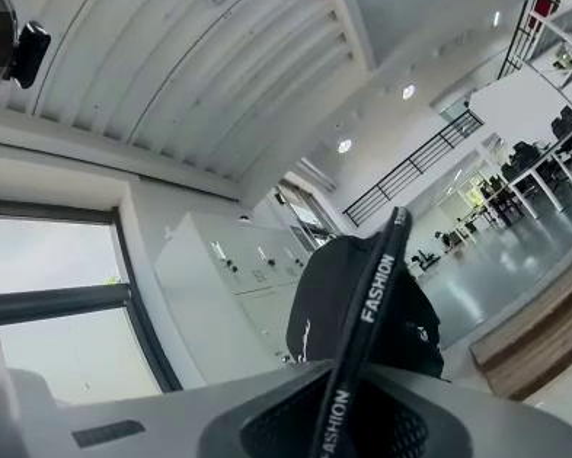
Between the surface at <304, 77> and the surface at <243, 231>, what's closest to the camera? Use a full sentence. Checking the surface at <304, 77> against the surface at <243, 231>, the one with less depth is the surface at <243, 231>.
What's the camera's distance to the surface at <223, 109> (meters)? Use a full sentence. The surface at <223, 109> lies at roughly 1.82 metres from the camera.
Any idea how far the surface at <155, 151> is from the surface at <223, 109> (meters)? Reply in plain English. Straight-line distance, the surface at <155, 151> to the surface at <223, 109>: 0.66 metres.
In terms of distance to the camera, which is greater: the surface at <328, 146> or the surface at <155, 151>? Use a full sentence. From the camera's viewpoint, the farther of the surface at <328, 146> and the surface at <155, 151> is the surface at <328, 146>.
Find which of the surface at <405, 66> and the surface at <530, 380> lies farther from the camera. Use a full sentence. From the camera's viewpoint, the farther of the surface at <405, 66> and the surface at <530, 380> is the surface at <405, 66>.
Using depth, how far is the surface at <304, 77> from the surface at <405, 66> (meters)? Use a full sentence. The estimated distance from the surface at <405, 66> to the surface at <304, 77> is 1.05 metres.
